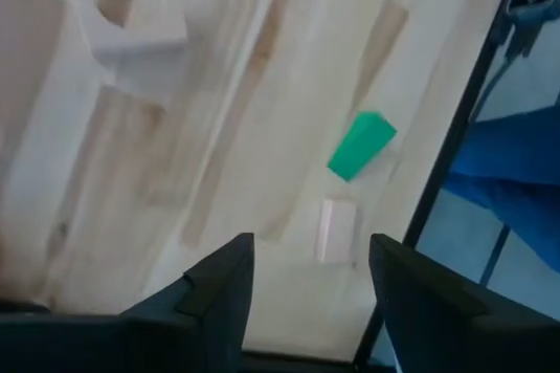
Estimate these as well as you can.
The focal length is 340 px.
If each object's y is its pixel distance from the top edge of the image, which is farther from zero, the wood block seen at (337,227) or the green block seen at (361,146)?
the wood block
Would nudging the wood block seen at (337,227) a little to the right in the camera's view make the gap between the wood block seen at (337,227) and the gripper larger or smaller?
larger
